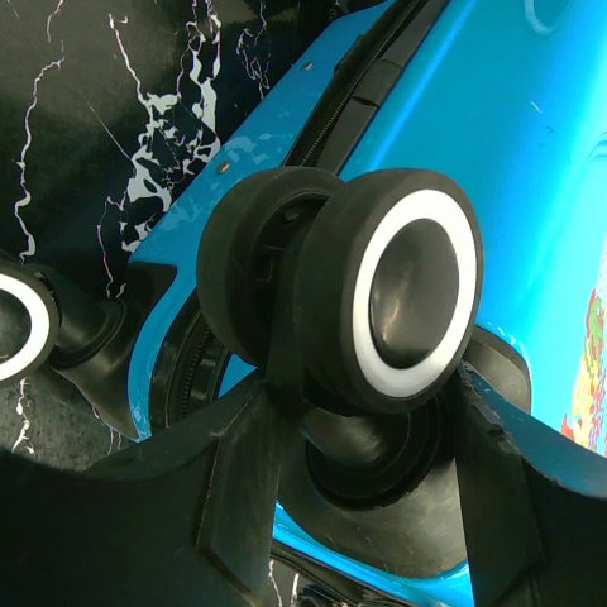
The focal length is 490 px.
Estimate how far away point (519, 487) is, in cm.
7.0
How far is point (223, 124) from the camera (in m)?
0.32
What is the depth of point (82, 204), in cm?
25.8
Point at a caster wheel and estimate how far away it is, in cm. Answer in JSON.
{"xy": [406, 304], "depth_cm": 10.9}
